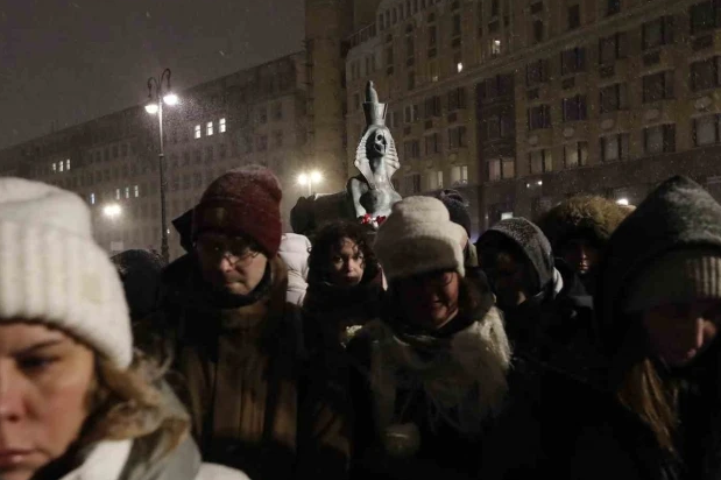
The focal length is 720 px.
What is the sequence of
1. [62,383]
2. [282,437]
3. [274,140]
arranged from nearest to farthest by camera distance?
[62,383] → [282,437] → [274,140]

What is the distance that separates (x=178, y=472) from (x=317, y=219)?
606 centimetres

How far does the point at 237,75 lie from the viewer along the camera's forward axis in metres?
73.8

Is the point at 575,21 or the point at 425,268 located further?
the point at 575,21

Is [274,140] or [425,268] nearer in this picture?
[425,268]

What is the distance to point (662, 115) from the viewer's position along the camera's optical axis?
128 feet

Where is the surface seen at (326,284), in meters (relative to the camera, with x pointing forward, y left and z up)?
(4.55, 0.21, -0.29)

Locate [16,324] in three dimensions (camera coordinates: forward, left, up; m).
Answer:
(1.45, 0.70, -0.17)

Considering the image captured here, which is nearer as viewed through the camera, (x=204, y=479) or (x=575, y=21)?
(x=204, y=479)

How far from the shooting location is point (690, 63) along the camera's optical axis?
3798 centimetres

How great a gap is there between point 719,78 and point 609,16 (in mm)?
7548

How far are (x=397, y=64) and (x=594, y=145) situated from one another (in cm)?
2048

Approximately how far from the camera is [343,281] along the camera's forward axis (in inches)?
179

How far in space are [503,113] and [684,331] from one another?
47.0 metres

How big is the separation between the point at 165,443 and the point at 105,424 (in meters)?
0.14

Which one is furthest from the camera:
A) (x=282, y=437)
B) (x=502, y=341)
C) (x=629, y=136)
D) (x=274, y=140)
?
(x=274, y=140)

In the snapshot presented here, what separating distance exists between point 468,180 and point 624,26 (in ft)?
46.8

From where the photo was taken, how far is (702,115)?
122 ft

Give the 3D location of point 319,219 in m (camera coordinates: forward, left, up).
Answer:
(7.56, 0.43, 0.21)

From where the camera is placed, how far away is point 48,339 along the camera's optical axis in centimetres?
147

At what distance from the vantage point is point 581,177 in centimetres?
4233

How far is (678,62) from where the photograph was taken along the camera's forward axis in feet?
126

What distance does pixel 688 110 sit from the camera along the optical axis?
124 feet
